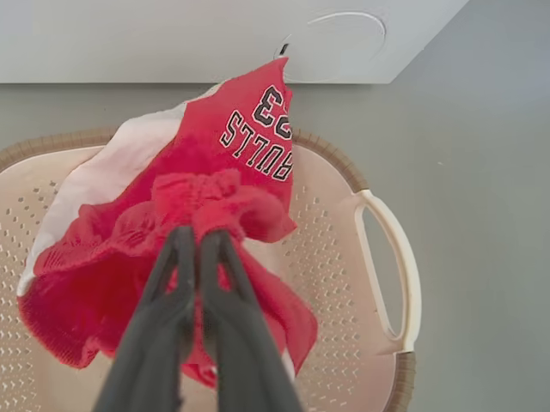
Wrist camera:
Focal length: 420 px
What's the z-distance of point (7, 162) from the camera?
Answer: Estimated at 23.7 cm.
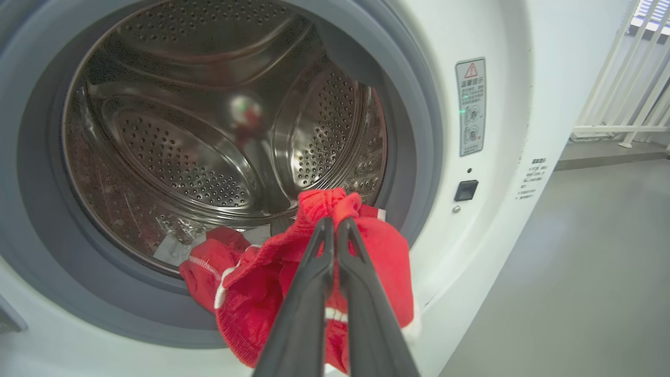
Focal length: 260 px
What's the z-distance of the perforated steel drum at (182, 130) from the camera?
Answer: Estimated at 45.0 cm.
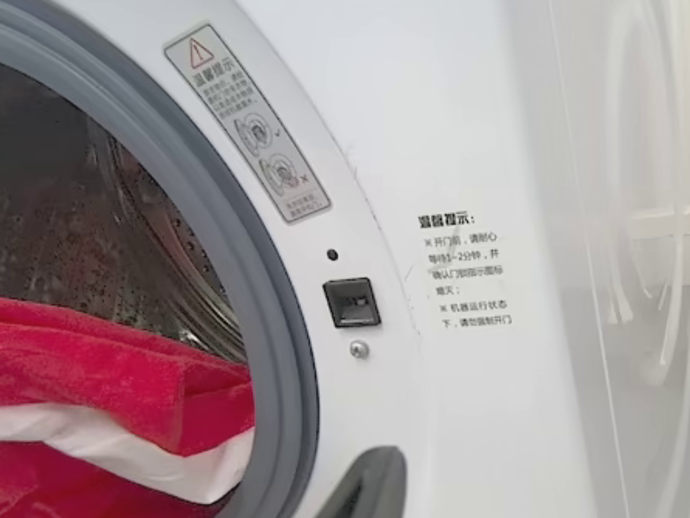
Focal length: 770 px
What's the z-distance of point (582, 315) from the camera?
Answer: Estimated at 28.3 cm.
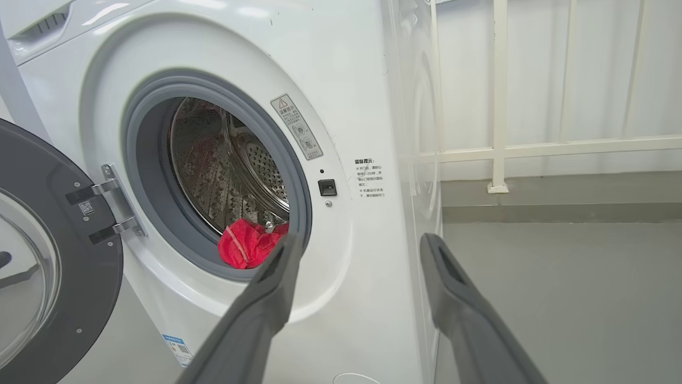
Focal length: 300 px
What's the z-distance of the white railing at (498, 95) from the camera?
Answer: Estimated at 93.1 cm.
